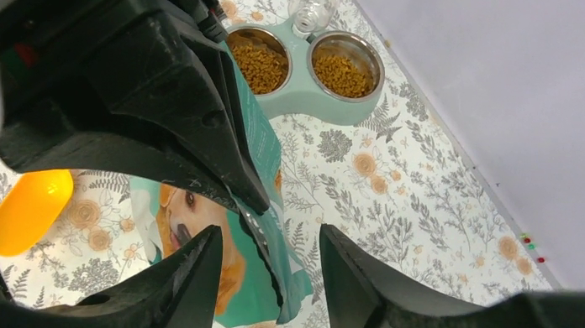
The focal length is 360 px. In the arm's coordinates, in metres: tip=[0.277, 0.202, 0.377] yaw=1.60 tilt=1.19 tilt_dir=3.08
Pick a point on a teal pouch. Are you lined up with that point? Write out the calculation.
Teal pouch: pixel (188, 212)
Where the gripper would land if it went straight down: (254, 245)
Offset right in the picture ≈ -0.034 m
Offset up in the picture ≈ 0.032 m
Picture right, in the arm's axes = (cos(yaw), sin(yaw)) = (cos(1.60), sin(1.60)) = (-0.029, 1.000)
Picture up, in the arm's axes = (-sin(yaw), cos(yaw)) = (-1.000, -0.029)
Move = offset right · picture right + offset up · picture up = -0.034 · (-0.029, 1.000) + 0.032 · (-1.000, -0.029) = (-0.031, -0.035) m
New position = tip + move = (0.277, 0.202) + (-0.031, -0.035) = (0.246, 0.167) m
Distance to move = √((-0.031)² + (-0.035)²) = 0.047 m
Lined up (within 0.02 m)? 0.047 ≥ 0.02, so no
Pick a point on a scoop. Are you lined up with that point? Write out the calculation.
Scoop: pixel (34, 201)
Where the gripper would land if it went straight down: (254, 245)
Offset right in the picture ≈ -0.224 m
Offset up in the picture ≈ 0.091 m
Picture right, in the arm's axes = (cos(yaw), sin(yaw)) = (cos(1.60), sin(1.60)) = (-0.029, 1.000)
Picture up, in the arm's axes = (-sin(yaw), cos(yaw)) = (-1.000, -0.029)
Move = offset right · picture right + offset up · picture up = -0.224 · (-0.029, 1.000) + 0.091 · (-1.000, -0.029) = (-0.085, -0.227) m
New position = tip + move = (0.277, 0.202) + (-0.085, -0.227) = (0.192, -0.025) m
Distance to move = √((-0.085)² + (-0.227)²) = 0.242 m
Lined up (within 0.02 m)? 0.242 ≥ 0.02, so no
